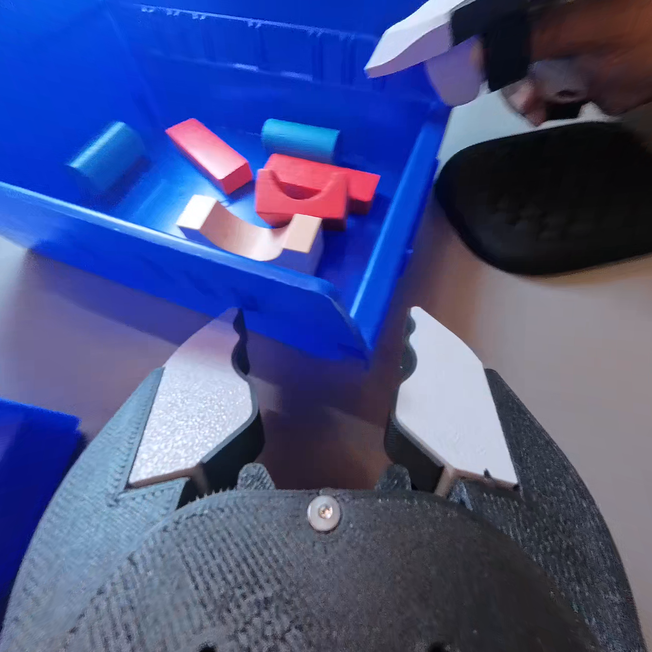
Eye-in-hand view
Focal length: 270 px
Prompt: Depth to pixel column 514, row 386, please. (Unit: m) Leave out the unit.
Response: 0.159

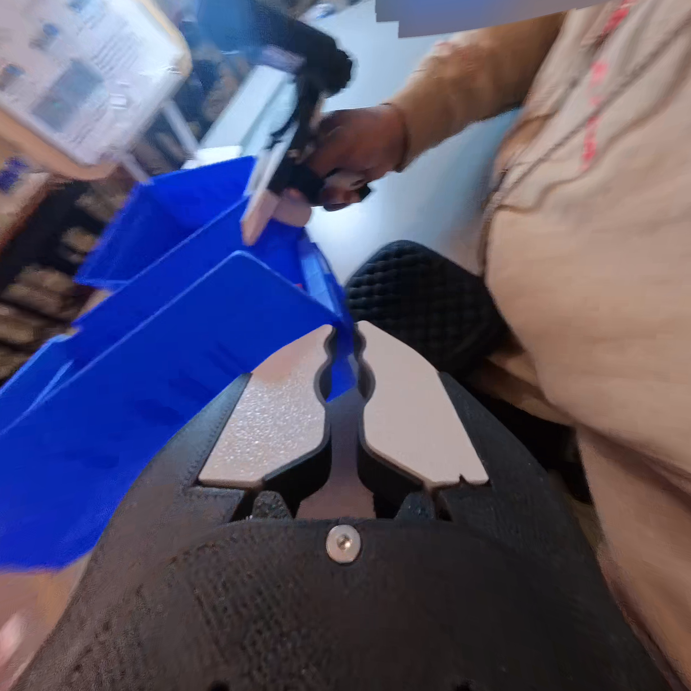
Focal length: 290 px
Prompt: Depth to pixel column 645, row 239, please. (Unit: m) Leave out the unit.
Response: 0.145

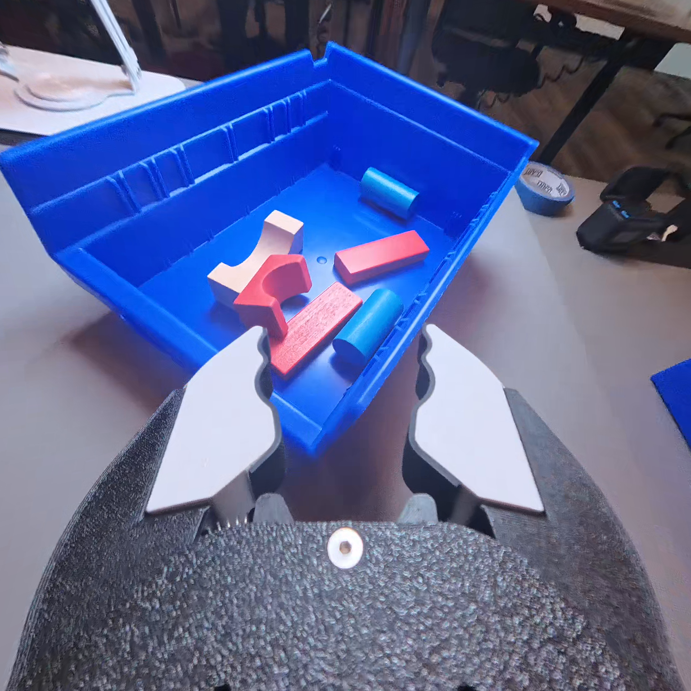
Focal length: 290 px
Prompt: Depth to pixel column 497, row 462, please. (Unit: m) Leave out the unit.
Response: 0.068

